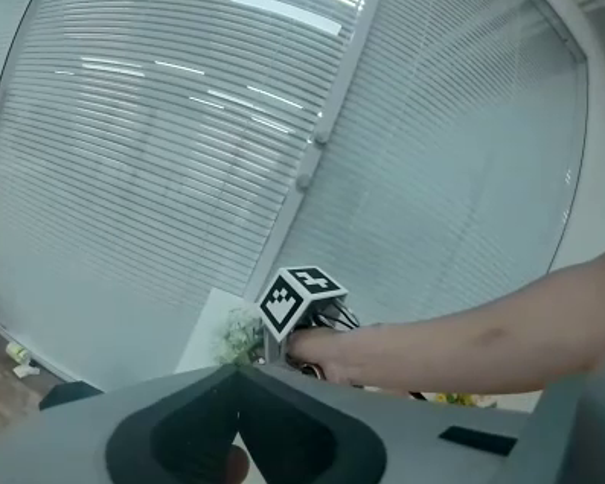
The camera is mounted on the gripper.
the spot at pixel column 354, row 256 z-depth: 62.1 cm
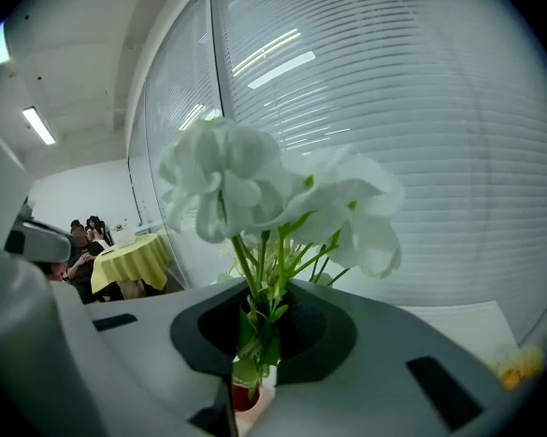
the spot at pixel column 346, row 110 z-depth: 20.9 cm
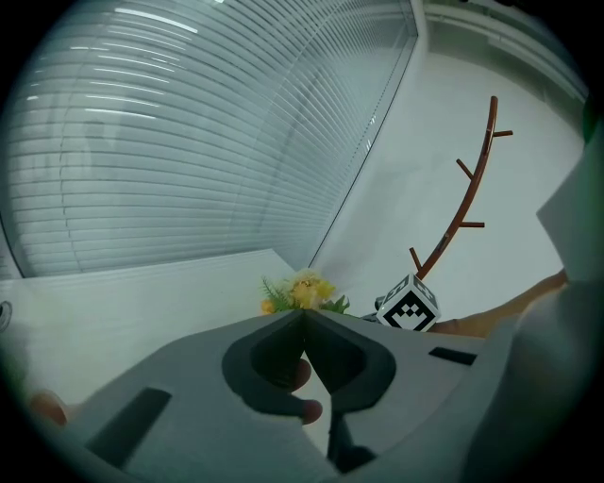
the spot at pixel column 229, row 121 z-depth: 20.3 cm
